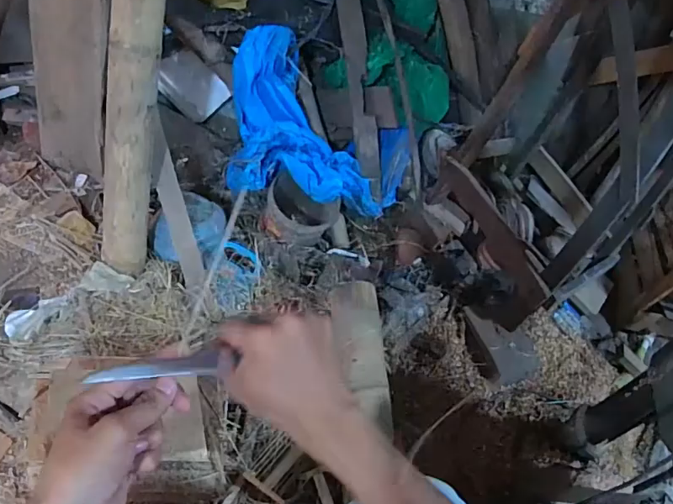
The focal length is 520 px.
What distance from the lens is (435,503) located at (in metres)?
0.339

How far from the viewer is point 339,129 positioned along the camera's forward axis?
1.174 m

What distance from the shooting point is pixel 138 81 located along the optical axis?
0.745 m

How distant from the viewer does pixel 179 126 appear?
3.659ft

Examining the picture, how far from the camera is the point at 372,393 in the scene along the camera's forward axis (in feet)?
2.681

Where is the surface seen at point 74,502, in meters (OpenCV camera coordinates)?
(-0.144, 0.148, 0.247)

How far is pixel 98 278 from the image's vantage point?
2.948ft

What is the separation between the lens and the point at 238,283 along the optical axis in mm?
958

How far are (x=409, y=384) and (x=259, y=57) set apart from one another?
26.98 inches

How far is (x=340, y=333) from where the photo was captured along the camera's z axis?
85.8 centimetres

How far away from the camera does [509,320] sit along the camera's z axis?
1119 millimetres

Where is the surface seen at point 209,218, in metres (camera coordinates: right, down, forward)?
(-0.250, -0.066, 1.004)

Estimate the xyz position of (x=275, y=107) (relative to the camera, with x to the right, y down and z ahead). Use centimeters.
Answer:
(-10.8, -28.2, 98.4)
